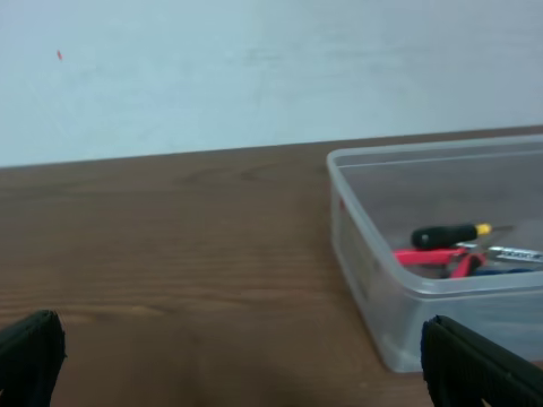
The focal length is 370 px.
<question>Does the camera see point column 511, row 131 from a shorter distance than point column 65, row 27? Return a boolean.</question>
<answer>False</answer>
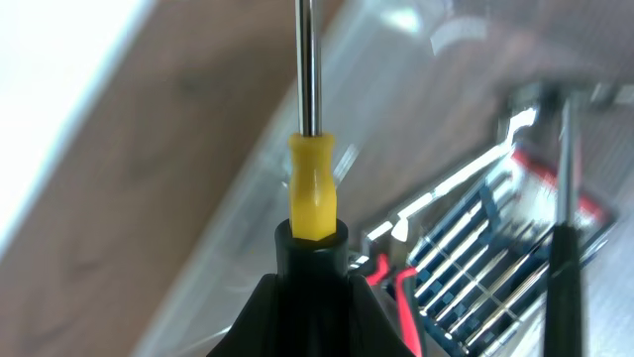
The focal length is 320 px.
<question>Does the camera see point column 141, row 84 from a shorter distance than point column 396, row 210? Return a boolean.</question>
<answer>False</answer>
